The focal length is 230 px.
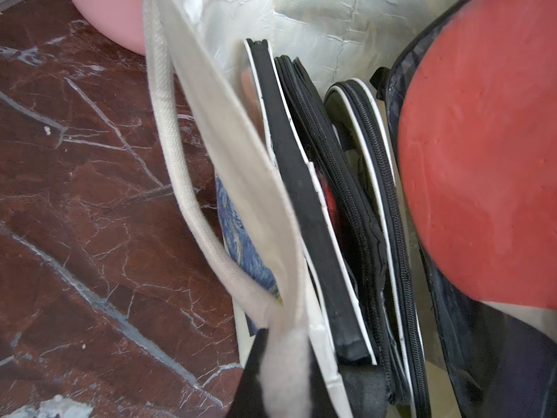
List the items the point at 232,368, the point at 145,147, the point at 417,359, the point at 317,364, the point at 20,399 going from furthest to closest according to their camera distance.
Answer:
the point at 145,147
the point at 232,368
the point at 20,399
the point at 417,359
the point at 317,364

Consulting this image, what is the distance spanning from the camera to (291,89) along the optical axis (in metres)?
0.139

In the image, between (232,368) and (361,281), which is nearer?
(361,281)

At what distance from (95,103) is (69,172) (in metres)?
0.079

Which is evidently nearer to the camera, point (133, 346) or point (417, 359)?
point (417, 359)

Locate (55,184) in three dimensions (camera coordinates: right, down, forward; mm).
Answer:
(-192, -20, 204)

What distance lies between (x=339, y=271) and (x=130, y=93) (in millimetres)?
295

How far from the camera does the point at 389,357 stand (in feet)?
0.371

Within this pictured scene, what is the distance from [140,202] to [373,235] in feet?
0.703

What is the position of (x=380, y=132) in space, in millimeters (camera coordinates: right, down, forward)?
(56, -39, 127)

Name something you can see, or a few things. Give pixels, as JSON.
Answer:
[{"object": "canvas bag", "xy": [223, 126]}]

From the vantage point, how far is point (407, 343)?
0.385ft

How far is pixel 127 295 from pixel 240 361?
0.114 meters

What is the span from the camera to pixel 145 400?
181 millimetres

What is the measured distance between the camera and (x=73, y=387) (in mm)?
166

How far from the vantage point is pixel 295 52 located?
0.180 metres

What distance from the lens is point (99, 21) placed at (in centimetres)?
25.2

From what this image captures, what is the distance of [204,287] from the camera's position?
0.747 ft
